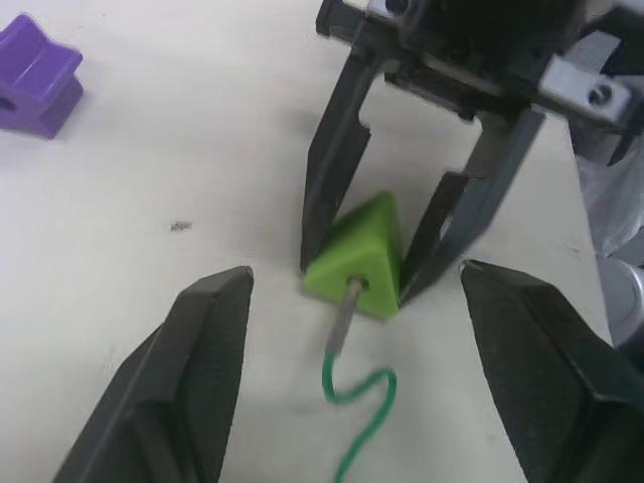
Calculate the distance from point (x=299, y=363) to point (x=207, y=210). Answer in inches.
2.5 inches.
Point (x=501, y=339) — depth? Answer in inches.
3.1 inches.
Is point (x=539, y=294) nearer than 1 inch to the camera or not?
No.
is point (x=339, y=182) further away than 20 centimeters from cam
No.
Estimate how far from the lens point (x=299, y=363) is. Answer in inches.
4.8 inches.
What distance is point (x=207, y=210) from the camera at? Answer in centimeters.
14.5 centimeters.
